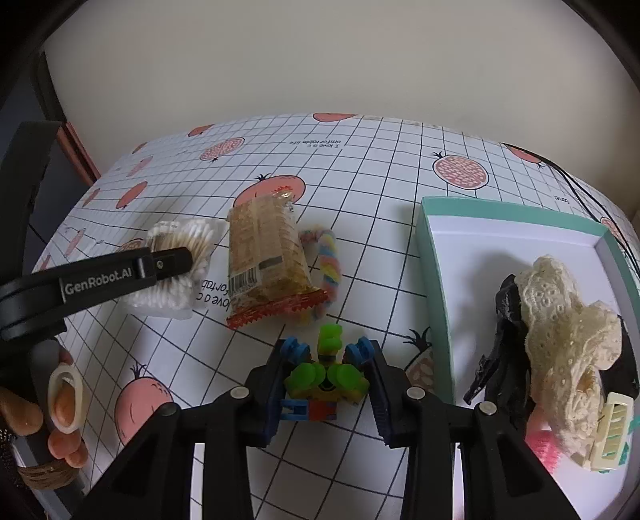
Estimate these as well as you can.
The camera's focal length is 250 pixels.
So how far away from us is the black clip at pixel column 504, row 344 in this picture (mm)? approximately 92 millimetres
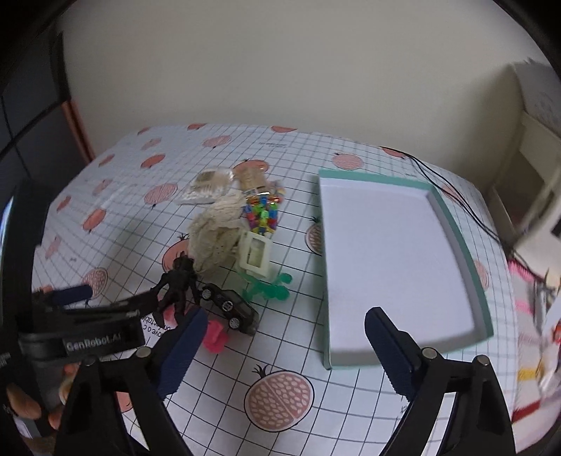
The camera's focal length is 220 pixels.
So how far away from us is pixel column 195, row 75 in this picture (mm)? approximately 480 millimetres
